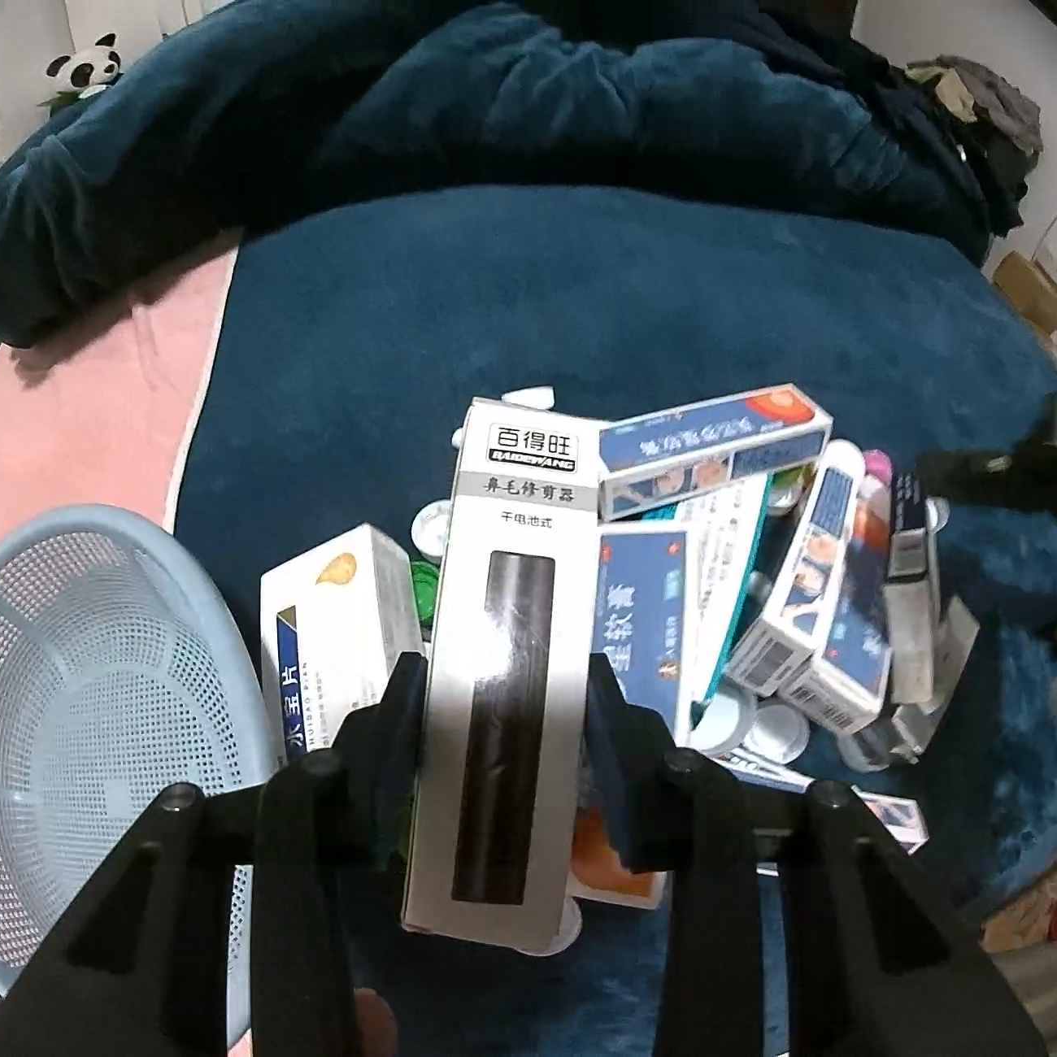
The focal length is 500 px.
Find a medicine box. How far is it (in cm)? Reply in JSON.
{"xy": [518, 577], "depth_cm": 11.9}
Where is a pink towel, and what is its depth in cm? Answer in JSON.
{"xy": [89, 416], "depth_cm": 28.8}
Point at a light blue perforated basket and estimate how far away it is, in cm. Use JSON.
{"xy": [111, 688], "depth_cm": 18.2}
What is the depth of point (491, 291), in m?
0.326
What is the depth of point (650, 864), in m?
0.064
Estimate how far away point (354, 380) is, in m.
0.284
